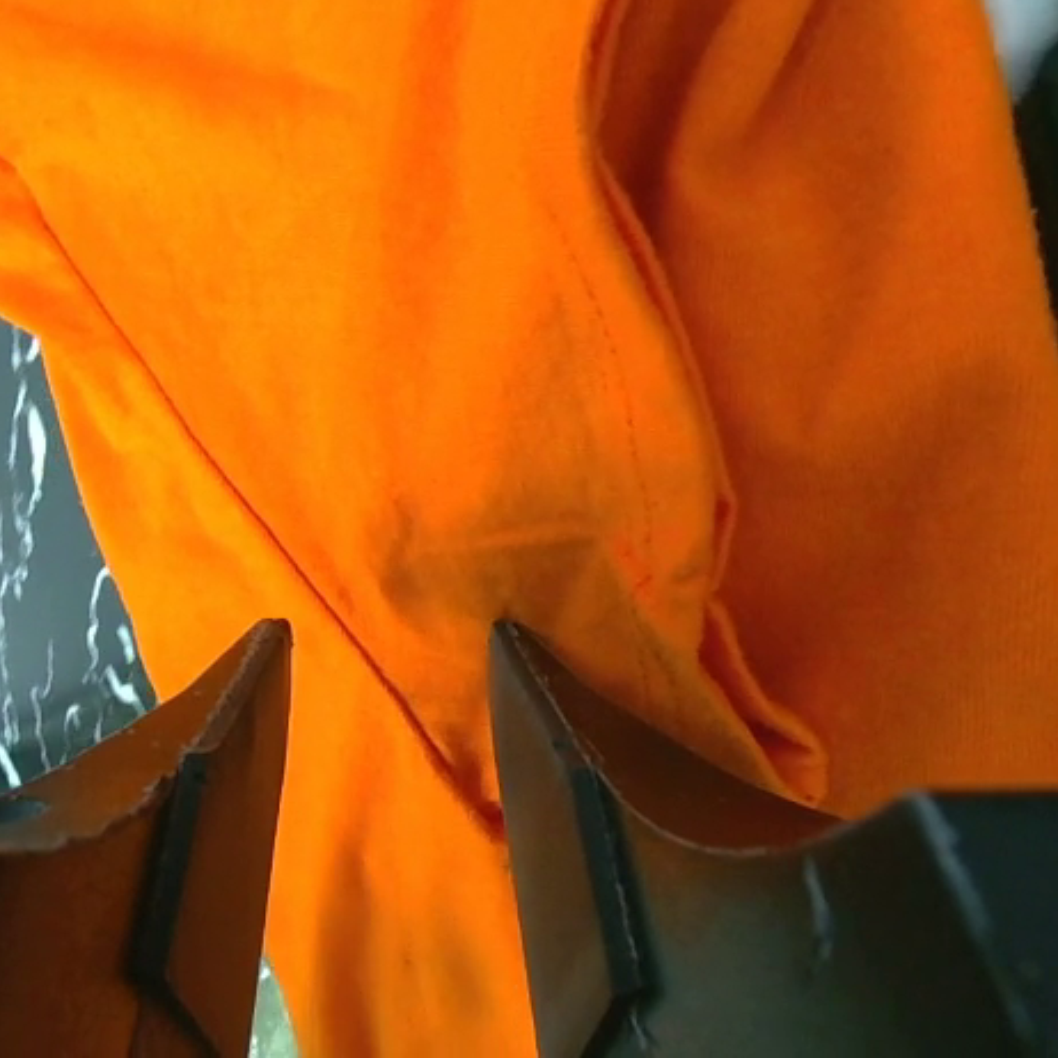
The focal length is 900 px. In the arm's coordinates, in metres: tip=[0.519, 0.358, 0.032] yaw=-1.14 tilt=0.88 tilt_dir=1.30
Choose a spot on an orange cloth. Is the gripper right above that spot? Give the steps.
Orange cloth: at (585, 301)
Spot straight below the gripper: (401, 628)
Error right in the picture ≈ 0.030 m
Error up in the picture ≈ 0.056 m
Picture right, in the arm's axes = (cos(yaw), sin(yaw)) = (cos(-1.14), sin(-1.14)) = (0.418, -0.909)
Picture up, in the arm's axes = (-sin(yaw), cos(yaw)) = (0.909, 0.418)
Move = error right × picture right + error up × picture up = 0.030 × (0.418, -0.909) + 0.056 × (0.909, 0.418) = (0.063, -0.004) m
Target = tip + move = (0.519, 0.358) + (0.063, -0.004) = (0.582, 0.354) m
Length of the move = √(0.063² + (-0.004)²) = 0.063 m
Lined up (within 0.02 m)? 0.063 ≥ 0.02, so no
